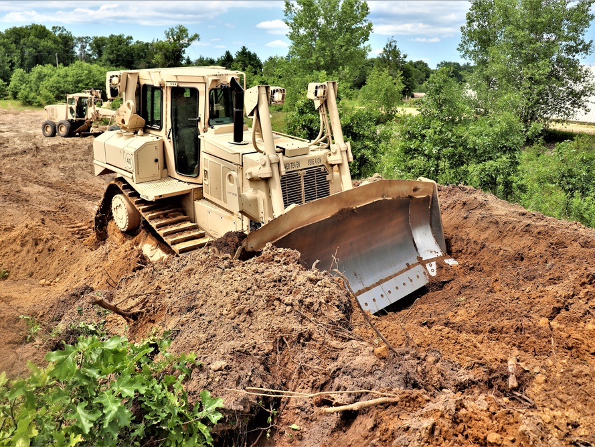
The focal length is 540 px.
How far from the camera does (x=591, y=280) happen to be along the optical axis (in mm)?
6544

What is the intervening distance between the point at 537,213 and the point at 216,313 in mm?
6347

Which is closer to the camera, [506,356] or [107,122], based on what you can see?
[506,356]

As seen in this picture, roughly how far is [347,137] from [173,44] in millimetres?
31452

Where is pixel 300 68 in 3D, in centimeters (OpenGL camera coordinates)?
(14, 846, -2942)

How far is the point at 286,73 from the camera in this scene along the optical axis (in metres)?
24.2

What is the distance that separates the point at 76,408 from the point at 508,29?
27767 millimetres

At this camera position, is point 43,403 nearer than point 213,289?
Yes

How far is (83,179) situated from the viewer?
649 inches

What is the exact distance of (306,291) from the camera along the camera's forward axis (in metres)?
5.47

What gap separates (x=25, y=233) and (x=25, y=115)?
23655 mm

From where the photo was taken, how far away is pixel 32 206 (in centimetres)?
1303

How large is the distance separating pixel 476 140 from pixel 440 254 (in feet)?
18.4

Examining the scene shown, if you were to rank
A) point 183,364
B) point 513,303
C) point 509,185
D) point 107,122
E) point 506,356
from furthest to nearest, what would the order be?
point 107,122 > point 509,185 > point 513,303 > point 506,356 > point 183,364

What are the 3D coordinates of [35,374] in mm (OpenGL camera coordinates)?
(-1689, -970, -3437)

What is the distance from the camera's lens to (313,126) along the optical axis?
15391mm

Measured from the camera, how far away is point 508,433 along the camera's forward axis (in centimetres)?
368

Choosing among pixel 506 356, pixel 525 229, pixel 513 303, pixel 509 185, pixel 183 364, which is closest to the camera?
pixel 183 364

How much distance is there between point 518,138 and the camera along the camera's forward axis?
1292cm

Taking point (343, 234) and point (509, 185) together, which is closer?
point (343, 234)

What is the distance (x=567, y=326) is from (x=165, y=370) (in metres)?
4.10

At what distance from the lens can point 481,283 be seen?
23.1 feet

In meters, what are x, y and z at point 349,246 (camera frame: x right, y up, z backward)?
(0.67, -0.29, -6.98)
